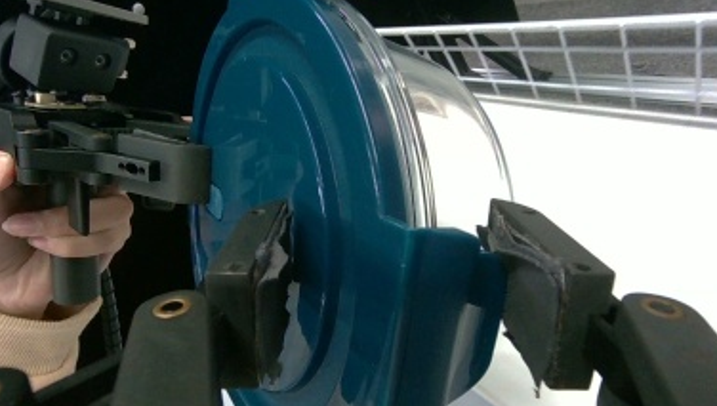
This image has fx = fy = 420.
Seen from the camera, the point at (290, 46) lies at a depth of 4.1 inches.
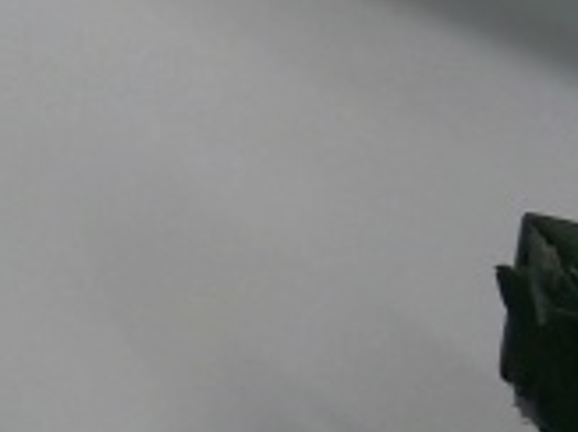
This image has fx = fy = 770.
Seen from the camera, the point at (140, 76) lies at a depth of 8.6 inches.
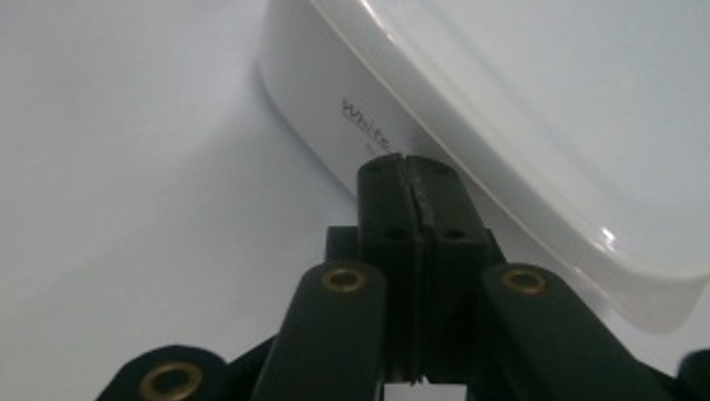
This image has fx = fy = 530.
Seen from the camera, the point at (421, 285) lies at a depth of 3.4 inches.
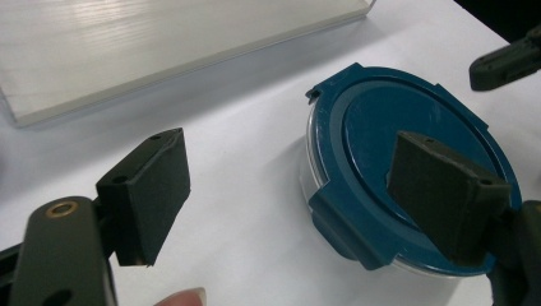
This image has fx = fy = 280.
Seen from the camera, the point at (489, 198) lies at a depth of 2.8 inches.
